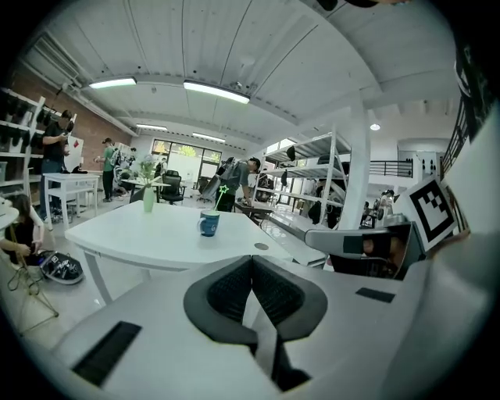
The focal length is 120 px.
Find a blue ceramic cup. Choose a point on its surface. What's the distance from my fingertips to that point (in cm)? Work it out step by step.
Where the fingertips would meet: pixel (259, 253), depth ≈ 11.0 cm
Blue ceramic cup: pixel (208, 217), depth ≈ 46.7 cm
Forward = object depth − fingertip depth = 46.7 − 11.0 = 35.7 cm
Right of the fingertips ≈ -18.0 cm
Down from the fingertips ≈ 2.3 cm
Straight-line distance = √(forward² + right² + down²) = √(35.7² + (-18.0)² + 2.3²) = 40.0 cm
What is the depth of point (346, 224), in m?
1.535
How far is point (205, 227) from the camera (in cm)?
47.5
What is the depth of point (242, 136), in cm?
470.2
